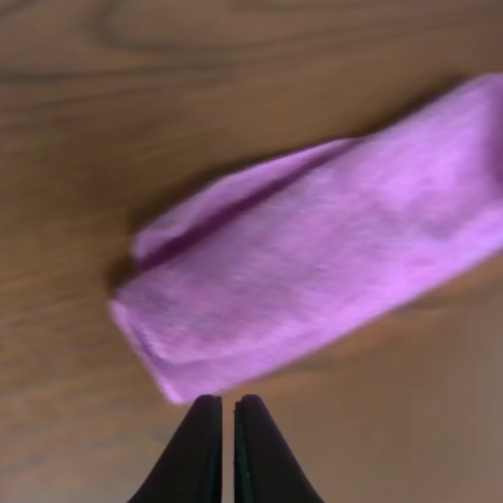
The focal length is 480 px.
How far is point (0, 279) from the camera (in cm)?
24.8
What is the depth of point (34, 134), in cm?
27.1
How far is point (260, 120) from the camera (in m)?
0.307
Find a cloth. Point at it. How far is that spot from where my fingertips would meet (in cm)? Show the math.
Where the fingertips would meet: at (219, 417), depth ≈ 9.5 cm
Cloth: at (334, 230), depth ≈ 25.8 cm
Forward = object depth - fingertip depth = 25.8 - 9.5 = 16.3 cm
Right of the fingertips ≈ 6.0 cm
Down from the fingertips ≈ -4.2 cm
Straight-line distance = √(forward² + right² + down²) = √(16.3² + 6.0² + (-4.2)²) = 17.9 cm
